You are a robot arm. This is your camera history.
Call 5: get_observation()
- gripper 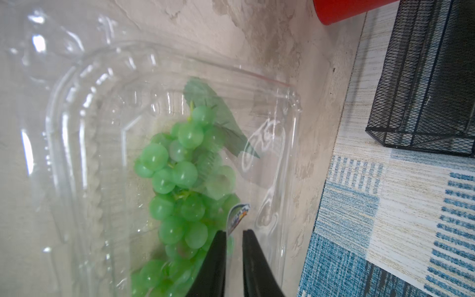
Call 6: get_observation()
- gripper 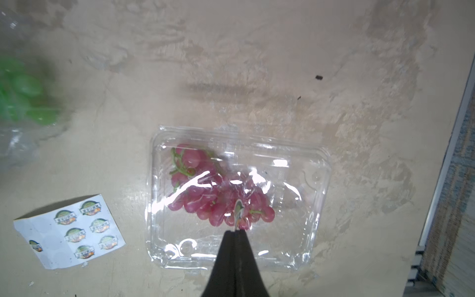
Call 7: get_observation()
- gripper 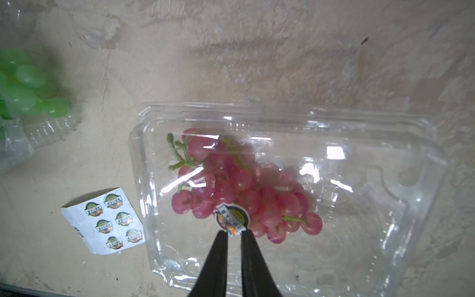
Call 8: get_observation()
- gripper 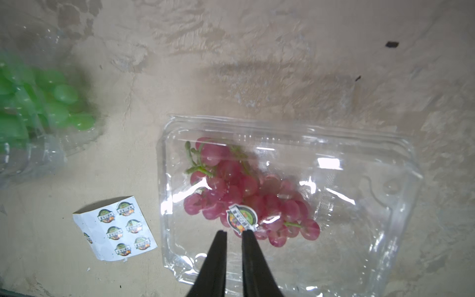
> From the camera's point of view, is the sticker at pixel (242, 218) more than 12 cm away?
Yes.
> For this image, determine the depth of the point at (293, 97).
Roughly 16.0 cm.
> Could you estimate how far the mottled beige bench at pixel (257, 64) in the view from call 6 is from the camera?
Roughly 19.7 cm.
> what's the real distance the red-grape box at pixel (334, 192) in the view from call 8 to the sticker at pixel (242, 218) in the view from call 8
Roughly 10.0 cm.
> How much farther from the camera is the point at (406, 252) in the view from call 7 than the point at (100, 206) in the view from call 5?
3.9 cm.
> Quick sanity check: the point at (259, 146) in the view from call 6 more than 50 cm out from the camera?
No.
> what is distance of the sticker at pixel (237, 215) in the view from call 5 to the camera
Roughly 11.0 cm.
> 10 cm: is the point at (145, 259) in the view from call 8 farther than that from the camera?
Yes.
